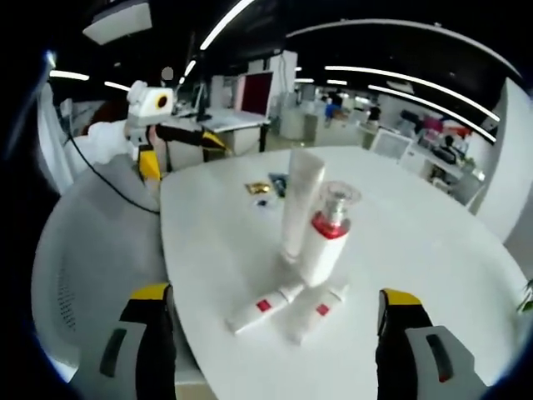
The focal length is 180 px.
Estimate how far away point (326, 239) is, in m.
0.180
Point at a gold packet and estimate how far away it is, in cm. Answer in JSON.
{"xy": [258, 187], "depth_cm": 48.7}
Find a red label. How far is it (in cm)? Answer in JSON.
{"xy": [263, 304], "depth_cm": 19.8}
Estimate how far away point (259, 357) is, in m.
0.160
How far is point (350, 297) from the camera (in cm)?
23.7
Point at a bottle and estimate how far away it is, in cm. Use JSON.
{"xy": [328, 228], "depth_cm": 17.9}
